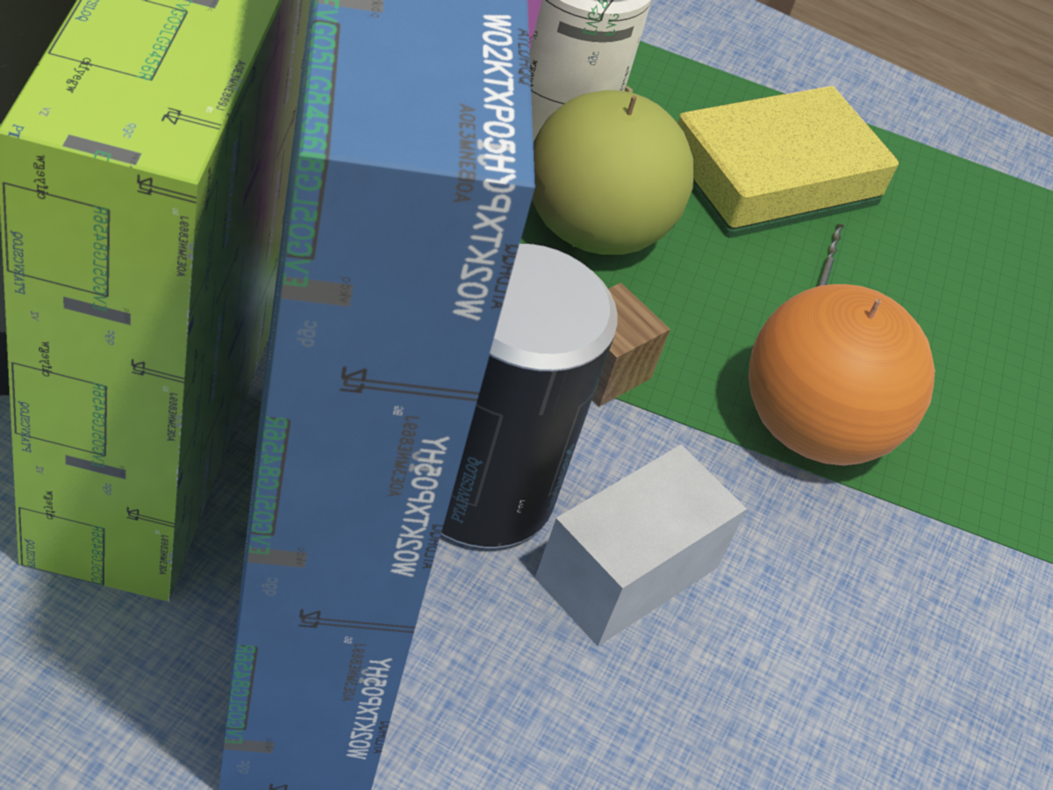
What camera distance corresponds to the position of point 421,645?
25.97 inches

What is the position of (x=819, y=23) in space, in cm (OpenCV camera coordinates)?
(47.9, -60.9, 269.8)

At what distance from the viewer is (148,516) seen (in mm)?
610

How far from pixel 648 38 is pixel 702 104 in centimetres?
6.2

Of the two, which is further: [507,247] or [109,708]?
[109,708]

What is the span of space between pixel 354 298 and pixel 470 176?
49 mm

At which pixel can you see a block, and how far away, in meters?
(638, 543), 0.661 meters

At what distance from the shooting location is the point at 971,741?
0.682 m

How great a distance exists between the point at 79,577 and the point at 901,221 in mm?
484

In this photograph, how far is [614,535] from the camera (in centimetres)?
66.1

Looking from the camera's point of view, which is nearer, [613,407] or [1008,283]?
[613,407]

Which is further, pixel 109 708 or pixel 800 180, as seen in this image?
pixel 800 180

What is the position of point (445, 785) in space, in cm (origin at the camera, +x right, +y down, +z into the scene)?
(-3.1, 14.7, 62.1)

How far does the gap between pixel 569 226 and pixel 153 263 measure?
316mm

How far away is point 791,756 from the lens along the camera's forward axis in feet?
2.166

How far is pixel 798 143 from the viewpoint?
0.872 m

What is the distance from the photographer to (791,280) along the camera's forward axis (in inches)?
33.34

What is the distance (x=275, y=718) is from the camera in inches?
22.11
